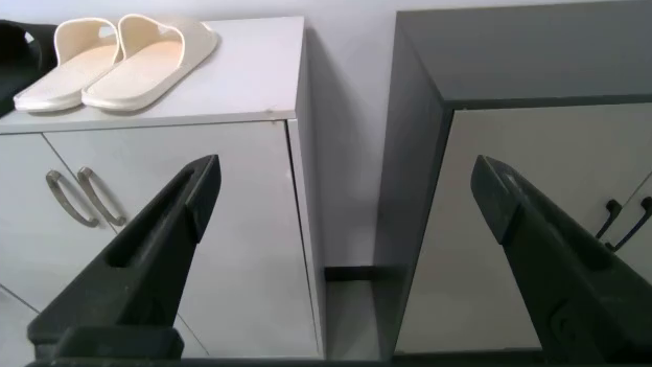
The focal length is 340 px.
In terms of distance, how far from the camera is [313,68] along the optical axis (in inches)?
22.70

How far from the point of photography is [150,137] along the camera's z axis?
13.52 inches

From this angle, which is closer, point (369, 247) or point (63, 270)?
point (63, 270)

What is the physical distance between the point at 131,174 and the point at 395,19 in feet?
1.445

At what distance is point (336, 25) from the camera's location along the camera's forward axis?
1.761ft

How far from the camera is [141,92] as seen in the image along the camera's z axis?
0.338m

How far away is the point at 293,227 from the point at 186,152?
165 mm

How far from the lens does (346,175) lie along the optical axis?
73.0 centimetres

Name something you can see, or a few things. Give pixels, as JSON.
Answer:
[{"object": "white cabinet", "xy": [254, 68]}]

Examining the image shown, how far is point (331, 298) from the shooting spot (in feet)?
2.971

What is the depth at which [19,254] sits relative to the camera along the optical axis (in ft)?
1.488

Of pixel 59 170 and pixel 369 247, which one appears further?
pixel 369 247

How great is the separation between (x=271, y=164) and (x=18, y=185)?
0.905 feet

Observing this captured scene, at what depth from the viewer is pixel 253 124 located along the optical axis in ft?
1.128

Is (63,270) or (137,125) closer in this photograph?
(137,125)

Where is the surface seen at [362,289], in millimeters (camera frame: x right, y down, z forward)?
(96, 282, 913)

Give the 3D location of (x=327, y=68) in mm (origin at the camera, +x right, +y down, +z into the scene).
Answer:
(3, -194, 577)

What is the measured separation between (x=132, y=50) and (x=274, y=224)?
0.273 meters
